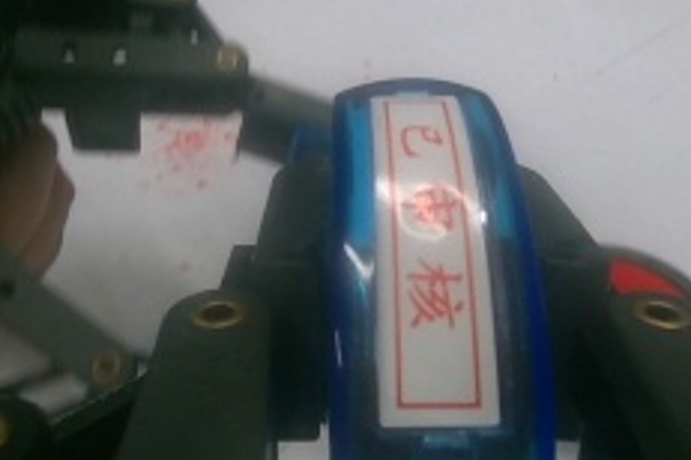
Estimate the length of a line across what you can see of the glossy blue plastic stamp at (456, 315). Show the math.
True span ≈ 2.4 cm
Edge pixels: (336, 315), (542, 315)
Span in the image = 542 - 336 = 206 px
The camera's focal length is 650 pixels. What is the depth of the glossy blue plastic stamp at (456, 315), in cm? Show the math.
Depth = focal length · true span / span in the image = 650 · 2.4 / 206 = 7.6 cm
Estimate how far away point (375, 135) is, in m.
0.089
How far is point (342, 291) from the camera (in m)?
0.079
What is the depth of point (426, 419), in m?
0.073
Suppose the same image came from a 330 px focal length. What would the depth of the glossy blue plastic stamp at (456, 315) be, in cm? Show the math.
Depth = focal length · true span / span in the image = 330 · 2.4 / 206 = 3.8 cm
